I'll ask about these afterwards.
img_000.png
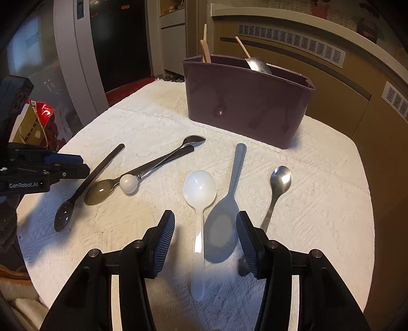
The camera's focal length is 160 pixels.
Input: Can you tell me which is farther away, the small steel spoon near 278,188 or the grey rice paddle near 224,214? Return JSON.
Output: {"value": "small steel spoon"}
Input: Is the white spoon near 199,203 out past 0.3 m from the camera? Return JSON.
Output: {"value": false}
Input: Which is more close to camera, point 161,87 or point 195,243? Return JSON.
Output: {"value": "point 195,243"}
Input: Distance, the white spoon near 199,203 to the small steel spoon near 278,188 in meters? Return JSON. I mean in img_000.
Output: {"value_m": 0.095}
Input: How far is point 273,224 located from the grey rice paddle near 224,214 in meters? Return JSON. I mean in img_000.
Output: {"value_m": 0.055}
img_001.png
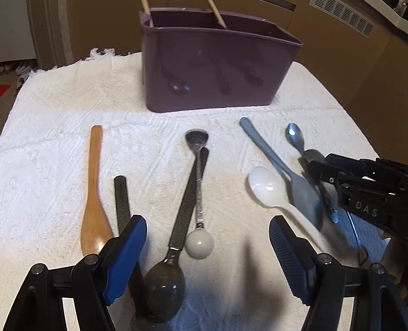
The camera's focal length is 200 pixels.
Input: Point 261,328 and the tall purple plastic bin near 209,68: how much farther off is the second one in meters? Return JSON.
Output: {"value_m": 0.078}
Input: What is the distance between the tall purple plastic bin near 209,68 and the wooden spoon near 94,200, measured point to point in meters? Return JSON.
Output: {"value_m": 0.169}
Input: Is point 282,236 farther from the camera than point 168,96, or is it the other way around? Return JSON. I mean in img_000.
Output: {"value": "point 168,96"}
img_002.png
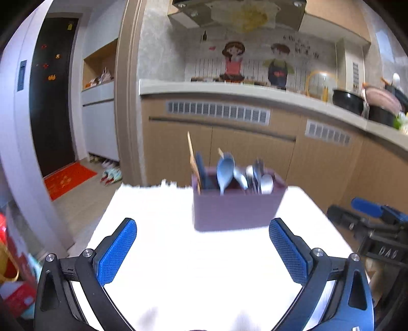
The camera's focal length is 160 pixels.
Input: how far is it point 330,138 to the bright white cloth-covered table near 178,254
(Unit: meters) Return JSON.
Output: {"value_m": 0.824}
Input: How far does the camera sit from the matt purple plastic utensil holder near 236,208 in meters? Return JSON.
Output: {"value_m": 0.278}
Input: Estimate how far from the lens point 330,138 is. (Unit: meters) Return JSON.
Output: {"value_m": 0.587}
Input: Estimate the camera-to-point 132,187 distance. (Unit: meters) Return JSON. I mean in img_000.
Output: {"value_m": 0.165}
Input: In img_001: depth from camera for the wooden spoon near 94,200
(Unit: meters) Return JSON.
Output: {"value_m": 0.152}
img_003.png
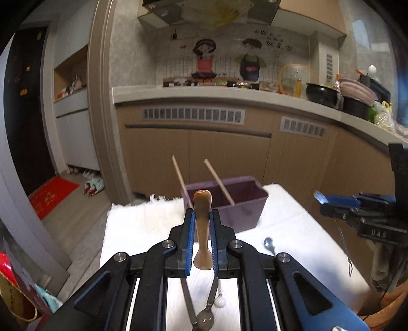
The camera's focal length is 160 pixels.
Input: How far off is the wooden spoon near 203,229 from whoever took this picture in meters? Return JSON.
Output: {"value_m": 0.120}
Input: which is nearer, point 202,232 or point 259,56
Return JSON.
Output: {"value": "point 202,232"}
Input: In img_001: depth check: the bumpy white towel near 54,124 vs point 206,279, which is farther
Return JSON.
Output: {"value": "bumpy white towel near 54,124"}
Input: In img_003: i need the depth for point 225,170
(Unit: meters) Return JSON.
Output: {"value_m": 0.908}
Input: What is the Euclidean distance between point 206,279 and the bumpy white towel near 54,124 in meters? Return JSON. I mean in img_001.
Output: {"value_m": 0.234}
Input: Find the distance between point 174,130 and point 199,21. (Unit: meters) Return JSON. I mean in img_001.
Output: {"value_m": 0.144}
